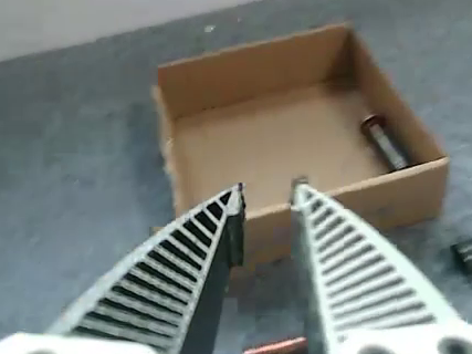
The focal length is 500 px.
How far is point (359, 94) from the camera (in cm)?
39.4
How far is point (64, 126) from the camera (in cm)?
40.7
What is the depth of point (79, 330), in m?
0.083
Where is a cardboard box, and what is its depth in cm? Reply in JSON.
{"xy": [264, 114], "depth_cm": 38.8}
